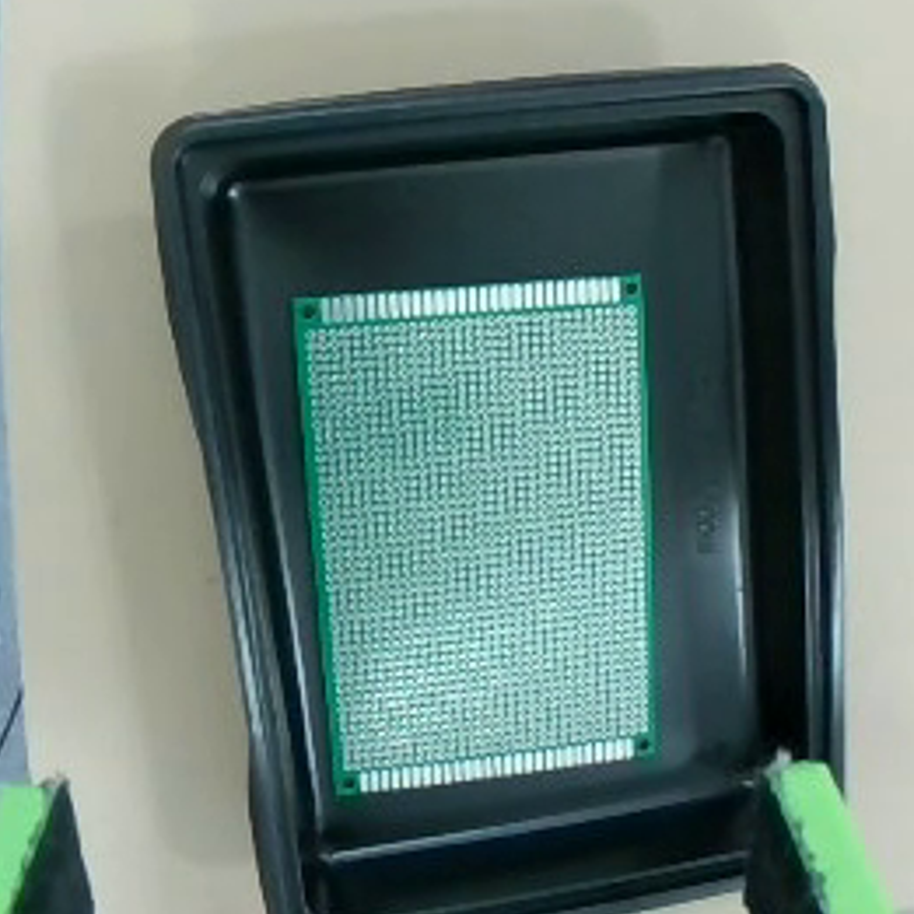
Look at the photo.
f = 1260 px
Question: Tell me how wide the flat BCB near (478, 541) is.
Answer: About 78 mm.

Question: What size is the flat BCB near (478, 541) along its longest edge?
Answer: About 118 mm.

Question: the depth at the flat BCB near (478, 541)?
Answer: About 288 mm.

